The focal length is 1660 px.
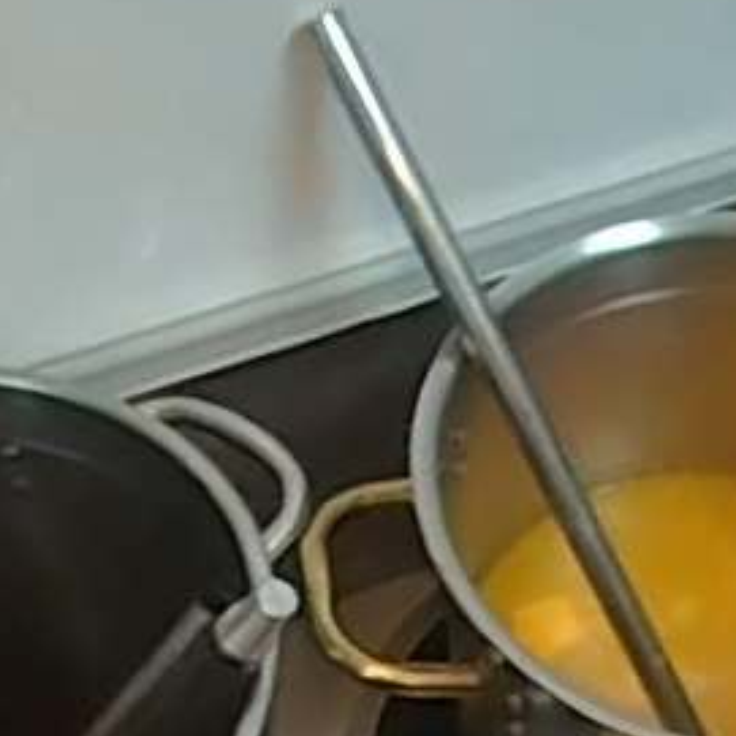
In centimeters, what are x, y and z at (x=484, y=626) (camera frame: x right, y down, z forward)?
(4.7, 10.3, 66.2)

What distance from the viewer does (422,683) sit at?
0.711 m

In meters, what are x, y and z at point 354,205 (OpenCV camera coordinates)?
(-0.007, -0.082, 0.834)

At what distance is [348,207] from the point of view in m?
0.835

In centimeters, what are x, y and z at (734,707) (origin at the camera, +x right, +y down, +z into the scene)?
(20.0, 18.6, 89.2)

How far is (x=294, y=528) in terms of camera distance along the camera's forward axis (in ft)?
2.563

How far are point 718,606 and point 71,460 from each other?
358mm

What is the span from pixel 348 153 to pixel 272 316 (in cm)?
10.4

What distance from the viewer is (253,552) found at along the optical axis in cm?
67.4

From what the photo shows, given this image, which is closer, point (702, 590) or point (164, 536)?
point (164, 536)

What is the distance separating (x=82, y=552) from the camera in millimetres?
816

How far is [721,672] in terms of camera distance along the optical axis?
35.22 inches

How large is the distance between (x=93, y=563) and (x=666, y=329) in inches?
12.45

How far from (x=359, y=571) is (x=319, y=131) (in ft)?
1.036

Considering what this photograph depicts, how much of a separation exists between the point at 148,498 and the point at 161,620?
72 mm

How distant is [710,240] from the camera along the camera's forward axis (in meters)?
0.808

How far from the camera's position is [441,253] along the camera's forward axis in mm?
759

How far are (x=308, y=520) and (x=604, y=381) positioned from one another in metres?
0.219

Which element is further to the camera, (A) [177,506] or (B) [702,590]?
(B) [702,590]

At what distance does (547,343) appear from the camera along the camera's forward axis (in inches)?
35.36
